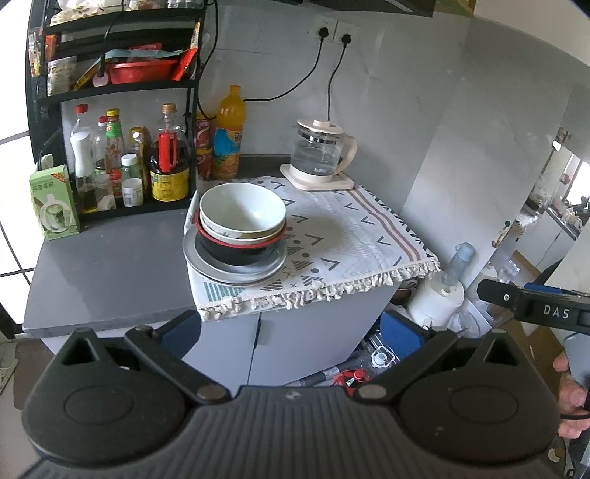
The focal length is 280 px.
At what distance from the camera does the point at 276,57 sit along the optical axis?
26.49 inches

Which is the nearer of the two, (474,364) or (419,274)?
(474,364)

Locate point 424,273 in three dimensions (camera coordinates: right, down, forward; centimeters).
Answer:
(36.7, 7.2, 70.2)

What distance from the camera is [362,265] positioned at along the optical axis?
0.627 meters

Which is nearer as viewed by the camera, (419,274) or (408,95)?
(419,274)

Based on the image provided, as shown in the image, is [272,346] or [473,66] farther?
[473,66]

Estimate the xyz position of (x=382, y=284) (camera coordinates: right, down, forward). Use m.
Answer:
(0.220, 0.089, 0.639)

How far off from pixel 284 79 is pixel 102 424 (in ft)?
2.911

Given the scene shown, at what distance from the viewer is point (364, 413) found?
0.169 ft

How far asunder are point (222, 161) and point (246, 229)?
0.318 metres

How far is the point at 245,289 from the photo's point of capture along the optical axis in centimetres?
49.9

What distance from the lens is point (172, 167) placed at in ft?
1.920

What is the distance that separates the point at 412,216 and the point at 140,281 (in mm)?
1365

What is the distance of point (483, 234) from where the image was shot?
1.046 m

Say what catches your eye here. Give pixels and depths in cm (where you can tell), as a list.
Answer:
- green box (55, 203)
- orange drink bottle (229, 133): 70.1 cm
- patterned cloth (350, 236): 70.1 cm

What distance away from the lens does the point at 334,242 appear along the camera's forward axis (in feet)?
2.181

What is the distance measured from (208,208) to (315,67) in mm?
606

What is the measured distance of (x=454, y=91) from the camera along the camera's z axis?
99.3 cm
